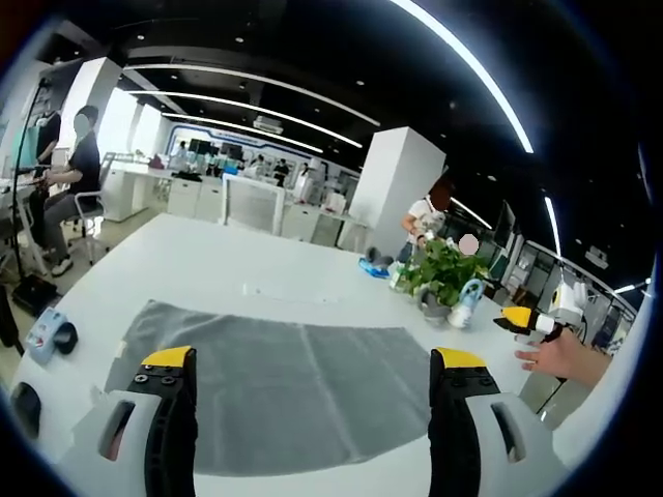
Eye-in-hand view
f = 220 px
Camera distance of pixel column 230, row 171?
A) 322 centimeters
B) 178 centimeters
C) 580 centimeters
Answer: A
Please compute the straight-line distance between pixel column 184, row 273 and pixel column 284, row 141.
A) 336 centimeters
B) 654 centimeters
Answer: B
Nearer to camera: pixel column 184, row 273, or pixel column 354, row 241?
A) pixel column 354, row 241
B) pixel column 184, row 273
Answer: B
